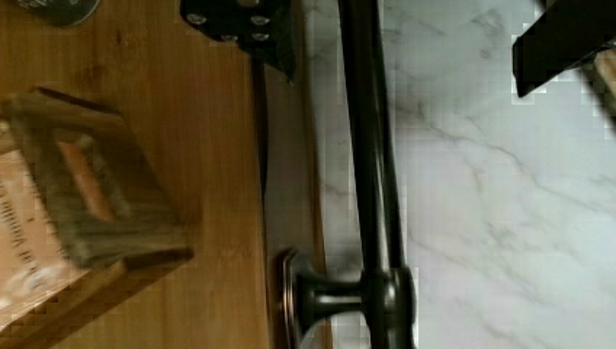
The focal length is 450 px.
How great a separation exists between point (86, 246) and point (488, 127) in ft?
0.809

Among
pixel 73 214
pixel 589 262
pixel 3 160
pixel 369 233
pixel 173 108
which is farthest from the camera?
pixel 589 262

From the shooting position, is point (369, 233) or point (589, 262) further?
point (589, 262)

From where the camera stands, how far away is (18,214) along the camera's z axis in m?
0.173

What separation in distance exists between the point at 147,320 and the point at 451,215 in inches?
7.64

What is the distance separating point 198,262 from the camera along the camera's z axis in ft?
0.648

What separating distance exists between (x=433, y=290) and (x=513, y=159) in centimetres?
10.0

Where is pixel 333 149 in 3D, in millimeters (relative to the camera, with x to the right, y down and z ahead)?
(13, -15, 316)

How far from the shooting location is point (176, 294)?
0.198 metres

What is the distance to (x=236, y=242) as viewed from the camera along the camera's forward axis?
0.195m

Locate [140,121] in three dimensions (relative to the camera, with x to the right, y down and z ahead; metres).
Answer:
(-0.081, -0.022, 0.209)

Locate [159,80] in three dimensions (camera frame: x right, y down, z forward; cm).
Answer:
(-7.2, -4.1, 20.8)

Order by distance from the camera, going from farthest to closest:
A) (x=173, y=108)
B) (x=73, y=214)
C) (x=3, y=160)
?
(x=173, y=108), (x=3, y=160), (x=73, y=214)

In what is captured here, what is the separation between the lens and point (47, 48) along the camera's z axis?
0.223m

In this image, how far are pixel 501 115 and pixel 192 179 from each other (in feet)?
0.669

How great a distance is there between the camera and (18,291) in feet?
0.539

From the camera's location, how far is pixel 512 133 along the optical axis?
0.292 m

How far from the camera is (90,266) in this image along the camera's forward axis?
0.142m

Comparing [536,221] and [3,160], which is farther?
[536,221]

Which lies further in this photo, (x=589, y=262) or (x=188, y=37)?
(x=589, y=262)

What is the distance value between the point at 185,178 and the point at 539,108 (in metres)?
0.225

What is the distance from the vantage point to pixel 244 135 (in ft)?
0.647

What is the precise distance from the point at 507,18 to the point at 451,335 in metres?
0.210
